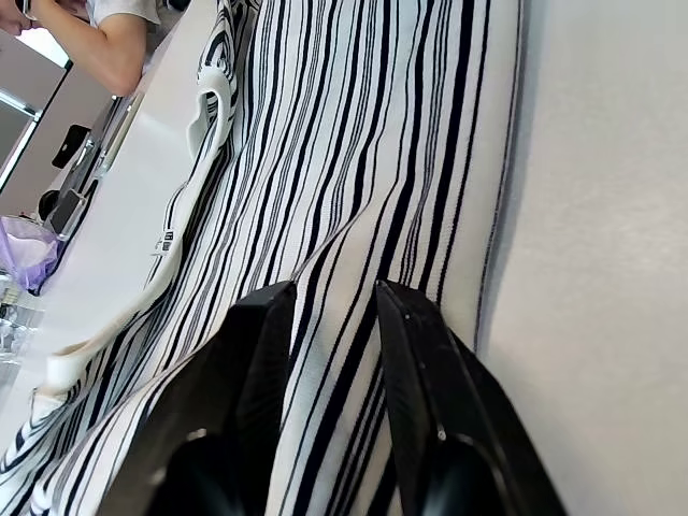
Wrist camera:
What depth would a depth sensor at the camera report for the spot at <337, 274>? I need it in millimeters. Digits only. 113
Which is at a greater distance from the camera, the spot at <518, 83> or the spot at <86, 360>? spot at <86, 360>
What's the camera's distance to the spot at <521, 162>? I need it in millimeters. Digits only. 94
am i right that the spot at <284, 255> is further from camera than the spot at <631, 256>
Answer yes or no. yes
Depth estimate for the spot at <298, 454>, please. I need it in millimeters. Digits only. 93
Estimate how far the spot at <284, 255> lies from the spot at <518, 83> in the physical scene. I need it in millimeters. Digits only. 101
